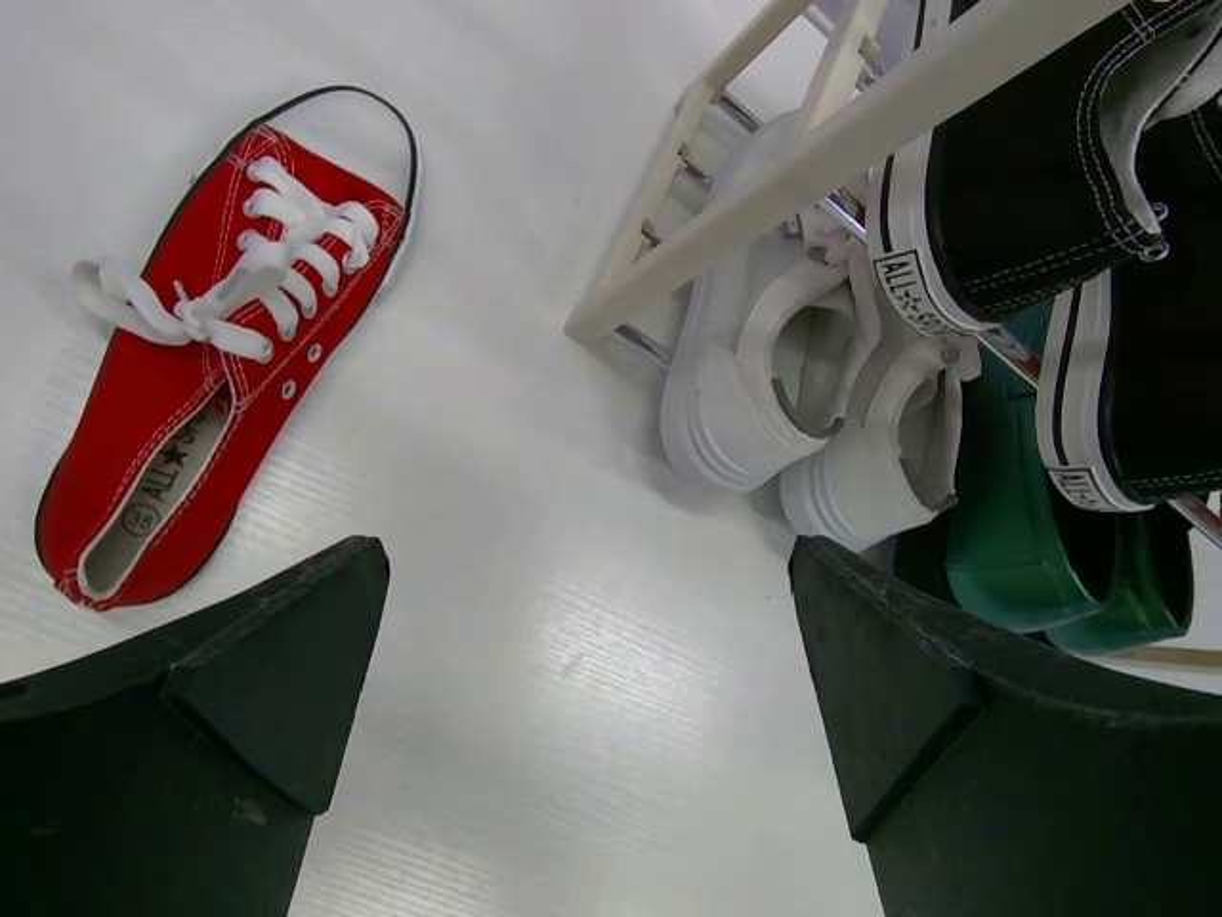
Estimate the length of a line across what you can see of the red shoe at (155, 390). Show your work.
Actual size ≈ 23.2 cm
Opposite edges: (44, 562), (352, 88)
Apparent size = √((352 − 44)² + (562 − 88)²) = 565 px
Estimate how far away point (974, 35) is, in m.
0.18
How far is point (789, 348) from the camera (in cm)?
40.2
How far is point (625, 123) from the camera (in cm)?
44.7
